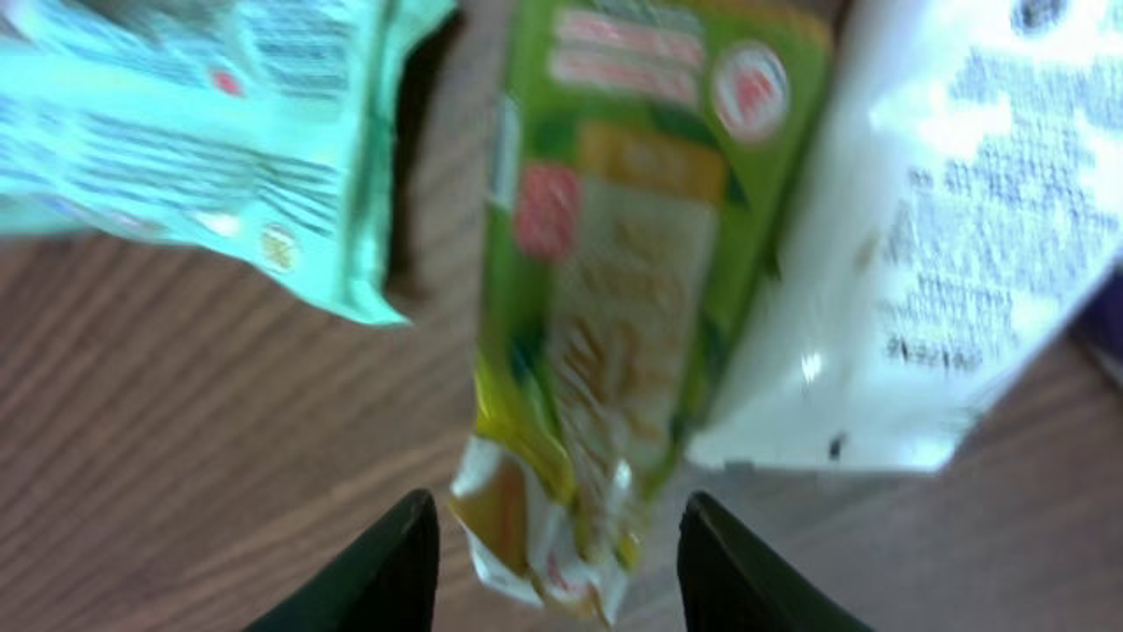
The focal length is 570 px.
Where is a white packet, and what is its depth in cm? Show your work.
Pixel: (953, 243)
Edges: (797, 189), (1086, 298)
Apparent size = √((1086 − 797)² + (298 − 189)²) = 309 px
True size ≈ 5.3 cm
Distance from the camera = focal length × true size ÷ apparent size = 570 × 5.3 ÷ 309 = 9.8 cm
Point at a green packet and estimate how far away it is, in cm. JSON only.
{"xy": [664, 97], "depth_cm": 9.3}
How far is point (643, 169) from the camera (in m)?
0.096
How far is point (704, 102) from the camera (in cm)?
9.4
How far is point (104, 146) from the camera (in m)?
0.134
